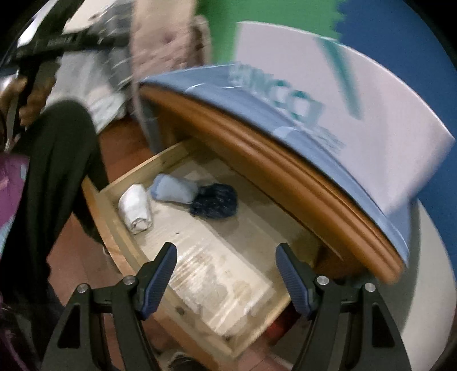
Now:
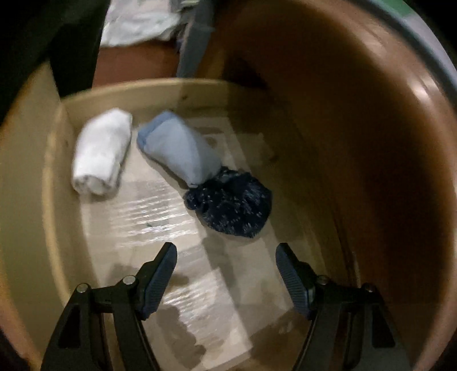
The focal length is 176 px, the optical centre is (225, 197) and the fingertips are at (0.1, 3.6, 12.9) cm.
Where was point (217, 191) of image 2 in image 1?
[202, 198]
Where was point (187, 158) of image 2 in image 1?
[180, 191]
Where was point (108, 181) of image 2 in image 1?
[147, 219]
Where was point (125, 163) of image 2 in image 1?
[150, 209]
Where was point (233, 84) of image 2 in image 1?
[184, 141]
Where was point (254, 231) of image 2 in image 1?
[231, 210]
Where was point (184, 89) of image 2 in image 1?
[161, 158]
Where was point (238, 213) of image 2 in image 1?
[216, 204]
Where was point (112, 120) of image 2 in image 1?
[134, 190]
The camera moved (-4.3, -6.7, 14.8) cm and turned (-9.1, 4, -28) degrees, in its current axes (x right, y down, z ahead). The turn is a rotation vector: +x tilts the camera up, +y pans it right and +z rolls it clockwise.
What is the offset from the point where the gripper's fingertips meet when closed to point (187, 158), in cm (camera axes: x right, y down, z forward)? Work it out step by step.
Match in image 1: (180, 191)
Lens distortion: small
With the camera's turn undone = (180, 191) rotated by (9.1, -4, 28) degrees = (181, 139)
Parallax in y = 139 - 158 = -19 px
Pixels from centre = 139 - 197 = -58 px
Depth = (focal length · move down - pixels from centre · move ahead) / parallax = (176 · (-6.7) - (-58) · 14.8) / (-19) = (-1179.2 - (-858.4)) / (-19) = -320.8 / (-19) = 16.9 cm
Right of the camera ≈ -3.8 cm
Down from the camera ≈ -3.8 cm
Offset = (right, down, depth) - fingertips = (-3.8, -3.8, 16.9) - (0.1, 3.6, 12.9) = (-3.9, -7.4, 4.0) cm
Between the fingers? no
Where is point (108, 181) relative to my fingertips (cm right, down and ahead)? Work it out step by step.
Match in image 1: (147, 219)
Lens distortion: large, but it has little effect on this depth
With the camera's turn undone = (147, 219) rotated by (9.1, -4, 28) degrees = (137, 148)
Parallax in y = 148 - 181 = -33 px
Pixels from centre = 148 - 197 = -49 px
Depth = (focal length · move down - pixels from centre · move ahead) / parallax = (176 · (-6.7) - (-49) · 14.8) / (-33) = (-1179.2 - (-725.2)) / (-33) = -454 / (-33) = 13.8 cm
Right of the camera ≈ -10.9 cm
Down from the camera ≈ -1.4 cm
Offset = (right, down, depth) - fingertips = (-10.9, -1.4, 13.8) - (0.1, 3.6, 12.9) = (-11.0, -5.0, 0.9) cm
Between the fingers? no
